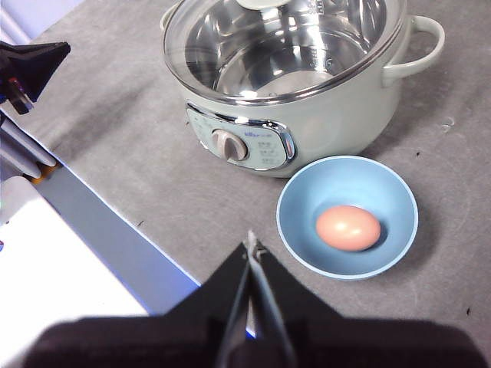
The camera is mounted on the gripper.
1. Which sits closer to the camera, the lid or the egg, in this frame?
The egg.
2. how wide the egg is?
6.0cm.
